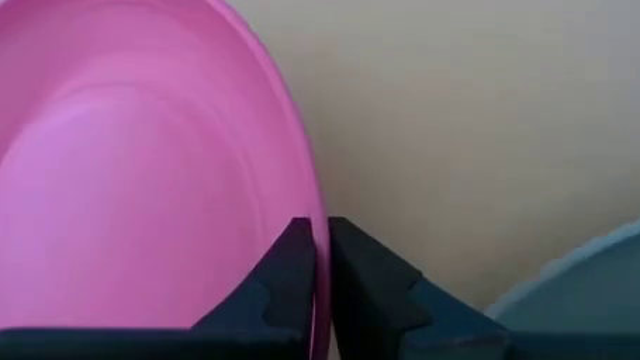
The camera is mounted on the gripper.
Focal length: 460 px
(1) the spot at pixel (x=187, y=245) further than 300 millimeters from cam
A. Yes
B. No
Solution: B. No
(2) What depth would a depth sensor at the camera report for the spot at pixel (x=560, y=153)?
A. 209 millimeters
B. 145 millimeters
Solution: B. 145 millimeters
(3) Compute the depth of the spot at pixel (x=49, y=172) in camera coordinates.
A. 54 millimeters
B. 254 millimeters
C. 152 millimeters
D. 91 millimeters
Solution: C. 152 millimeters
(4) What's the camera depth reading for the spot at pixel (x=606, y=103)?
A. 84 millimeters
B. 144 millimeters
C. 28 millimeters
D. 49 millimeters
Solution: B. 144 millimeters
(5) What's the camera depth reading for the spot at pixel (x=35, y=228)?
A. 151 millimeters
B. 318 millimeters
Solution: A. 151 millimeters
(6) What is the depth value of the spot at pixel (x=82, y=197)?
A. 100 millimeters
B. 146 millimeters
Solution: B. 146 millimeters
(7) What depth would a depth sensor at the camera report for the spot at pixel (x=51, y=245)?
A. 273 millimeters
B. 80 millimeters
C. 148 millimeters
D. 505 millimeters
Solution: C. 148 millimeters
